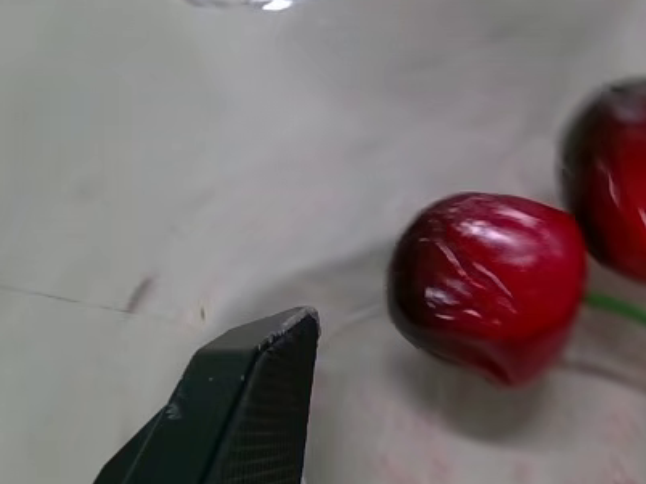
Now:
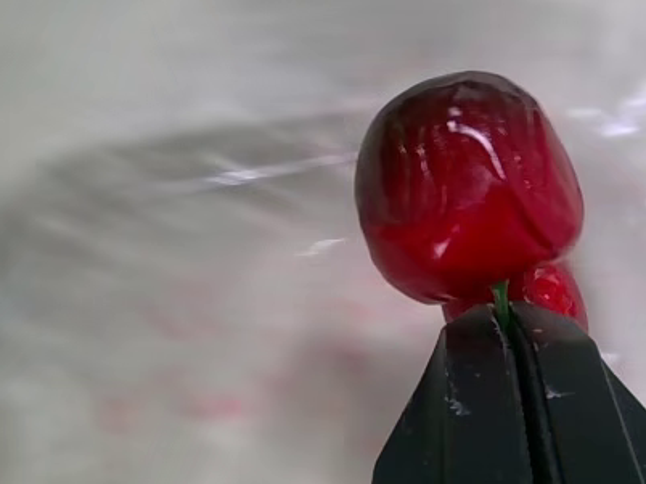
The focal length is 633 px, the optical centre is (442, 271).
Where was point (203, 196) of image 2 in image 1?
hidden
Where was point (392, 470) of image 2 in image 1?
on the gripper
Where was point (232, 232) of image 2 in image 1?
hidden
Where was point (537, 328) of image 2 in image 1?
on the gripper
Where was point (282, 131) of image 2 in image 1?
hidden
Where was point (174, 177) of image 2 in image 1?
[362, 291]
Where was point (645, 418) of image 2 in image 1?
on the gripper
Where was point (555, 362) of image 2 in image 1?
on the gripper
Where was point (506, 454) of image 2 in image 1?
on the gripper
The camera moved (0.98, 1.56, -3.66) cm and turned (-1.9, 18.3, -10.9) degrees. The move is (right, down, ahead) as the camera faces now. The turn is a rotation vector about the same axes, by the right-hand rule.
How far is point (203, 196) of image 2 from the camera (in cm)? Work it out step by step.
In image 1: hidden, so can't triangulate
Depth ≈ 15.3 cm
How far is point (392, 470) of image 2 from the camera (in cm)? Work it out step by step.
In image 1: it moves with the camera, so can't triangulate
Depth ≈ 6.4 cm
